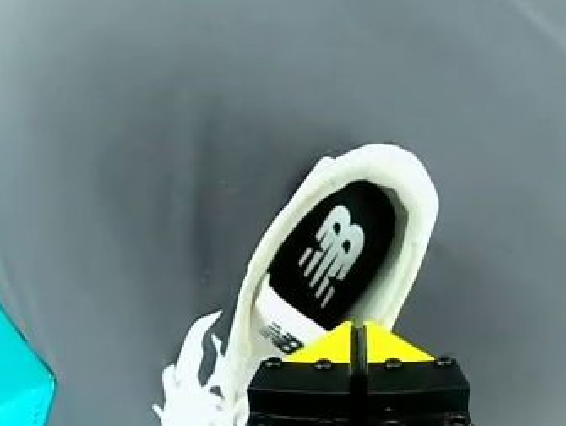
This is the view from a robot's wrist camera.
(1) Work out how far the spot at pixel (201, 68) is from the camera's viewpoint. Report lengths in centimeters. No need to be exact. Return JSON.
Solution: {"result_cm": 27}
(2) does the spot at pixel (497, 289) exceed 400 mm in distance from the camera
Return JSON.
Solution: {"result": false}
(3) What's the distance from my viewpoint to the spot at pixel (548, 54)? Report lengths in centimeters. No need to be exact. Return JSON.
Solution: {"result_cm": 24}
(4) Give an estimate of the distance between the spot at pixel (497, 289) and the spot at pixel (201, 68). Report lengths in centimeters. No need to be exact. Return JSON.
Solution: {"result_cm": 30}
